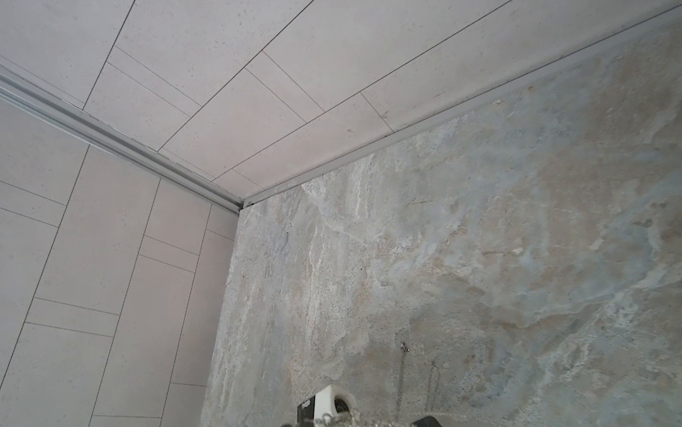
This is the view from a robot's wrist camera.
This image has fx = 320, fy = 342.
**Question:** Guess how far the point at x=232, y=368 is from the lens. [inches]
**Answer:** 21.0 in

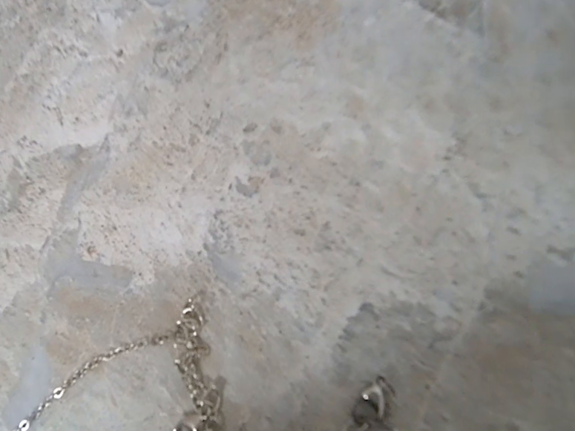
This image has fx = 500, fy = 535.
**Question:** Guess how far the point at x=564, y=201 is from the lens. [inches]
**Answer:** 3.9 in

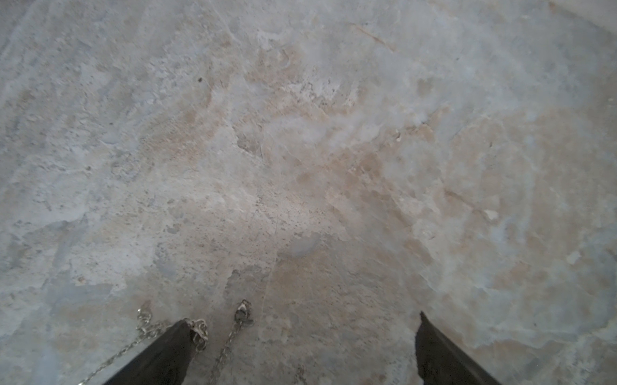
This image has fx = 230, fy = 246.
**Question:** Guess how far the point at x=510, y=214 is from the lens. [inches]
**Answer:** 5.4 in

